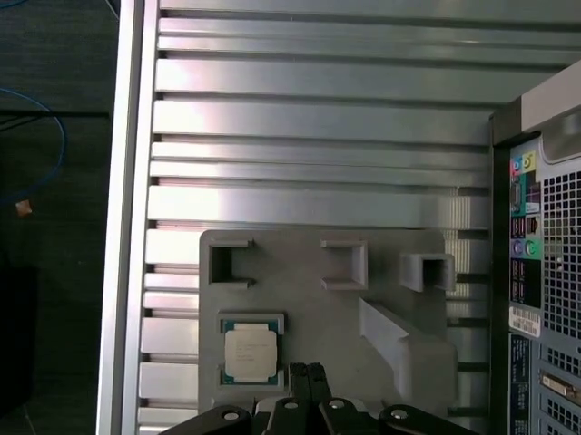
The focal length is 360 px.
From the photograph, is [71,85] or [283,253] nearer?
[283,253]

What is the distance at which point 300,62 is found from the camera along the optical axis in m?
0.333

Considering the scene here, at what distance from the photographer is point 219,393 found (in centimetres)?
31.0

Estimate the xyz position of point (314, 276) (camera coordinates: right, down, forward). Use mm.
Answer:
(21, 48, 316)

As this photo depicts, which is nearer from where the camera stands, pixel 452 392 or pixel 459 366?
pixel 452 392

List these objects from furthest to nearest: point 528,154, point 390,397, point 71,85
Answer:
point 71,85 > point 390,397 > point 528,154

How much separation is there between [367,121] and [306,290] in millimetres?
163

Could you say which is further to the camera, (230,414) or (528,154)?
(528,154)

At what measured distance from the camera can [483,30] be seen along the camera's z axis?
1.092 ft

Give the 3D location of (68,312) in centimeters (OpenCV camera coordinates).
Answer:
(-73.8, 30.0, 118.0)

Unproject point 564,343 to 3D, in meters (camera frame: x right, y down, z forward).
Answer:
(0.188, 0.084, 0.244)

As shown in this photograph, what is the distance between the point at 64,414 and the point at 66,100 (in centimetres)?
105.8

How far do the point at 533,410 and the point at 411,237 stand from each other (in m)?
0.172

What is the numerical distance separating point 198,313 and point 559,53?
0.411 metres

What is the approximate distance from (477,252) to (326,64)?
0.221 meters

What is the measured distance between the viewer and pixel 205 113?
1.082 ft

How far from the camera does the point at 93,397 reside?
1.169m

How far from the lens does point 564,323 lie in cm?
24.4

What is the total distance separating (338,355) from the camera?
31.3cm

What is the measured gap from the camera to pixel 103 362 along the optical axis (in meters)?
0.318

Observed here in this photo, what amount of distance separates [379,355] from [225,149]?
0.753 ft

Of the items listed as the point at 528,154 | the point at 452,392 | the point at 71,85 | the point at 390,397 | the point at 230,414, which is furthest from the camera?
the point at 71,85

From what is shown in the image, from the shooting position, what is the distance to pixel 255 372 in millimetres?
297
